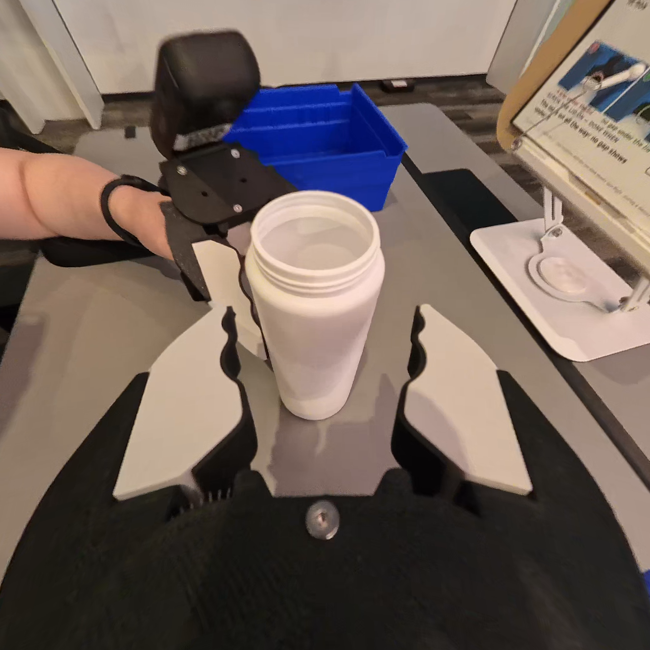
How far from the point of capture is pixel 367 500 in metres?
0.054

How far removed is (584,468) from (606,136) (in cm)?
33.7

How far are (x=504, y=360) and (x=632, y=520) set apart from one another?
16.1 cm

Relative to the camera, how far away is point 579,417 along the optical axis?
29.4 cm

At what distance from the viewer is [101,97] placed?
6.966 feet

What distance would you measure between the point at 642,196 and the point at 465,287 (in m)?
0.175

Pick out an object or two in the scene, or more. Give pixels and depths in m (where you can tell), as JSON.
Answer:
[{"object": "grey bench", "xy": [95, 347], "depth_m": 0.319}, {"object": "white plastic wide-mouthed bottle", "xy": [314, 302], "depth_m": 0.131}, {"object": "blue plastic bin", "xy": [318, 150]}, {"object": "instruction board", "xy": [564, 291], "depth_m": 0.369}]

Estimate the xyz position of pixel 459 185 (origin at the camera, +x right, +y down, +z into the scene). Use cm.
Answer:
(23.8, -24.8, 50.3)

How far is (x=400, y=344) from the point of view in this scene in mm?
332

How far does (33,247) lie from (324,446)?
68.70 inches

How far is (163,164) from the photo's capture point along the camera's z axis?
191 mm

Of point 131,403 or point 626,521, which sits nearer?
point 131,403

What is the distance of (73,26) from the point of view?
1819mm

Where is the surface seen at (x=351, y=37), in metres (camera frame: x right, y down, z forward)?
(0.215, -2.282, 2.233)

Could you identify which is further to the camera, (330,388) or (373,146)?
(373,146)

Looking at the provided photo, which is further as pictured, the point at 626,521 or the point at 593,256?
the point at 593,256

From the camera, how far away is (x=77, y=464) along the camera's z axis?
0.210ft

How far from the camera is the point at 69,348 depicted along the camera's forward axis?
0.318 m
